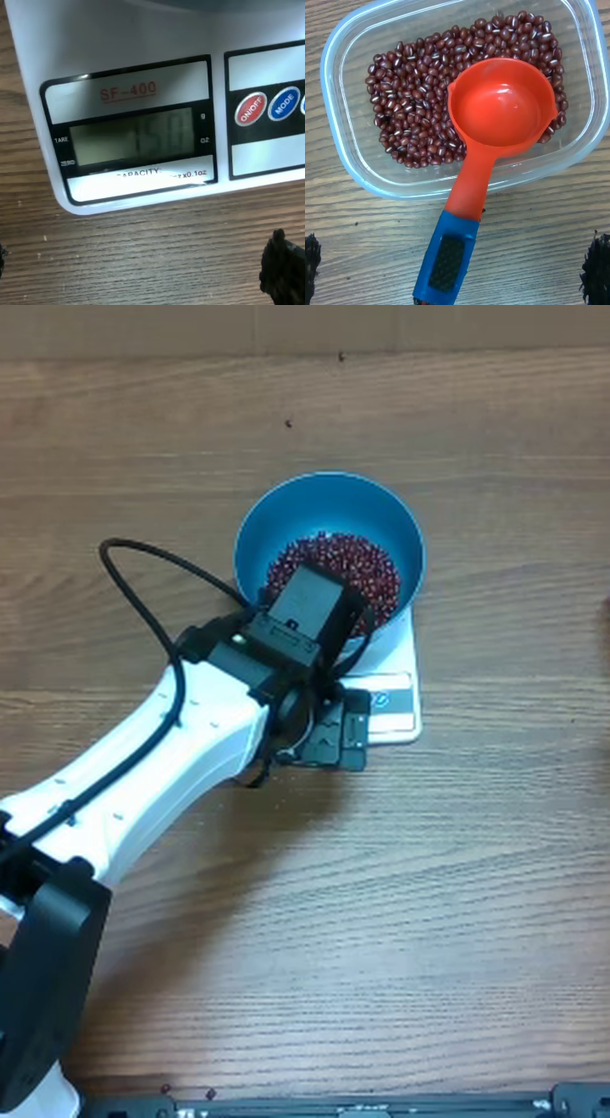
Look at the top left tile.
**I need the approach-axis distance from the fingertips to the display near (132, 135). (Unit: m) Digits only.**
0.037

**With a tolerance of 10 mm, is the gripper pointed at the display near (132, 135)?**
no

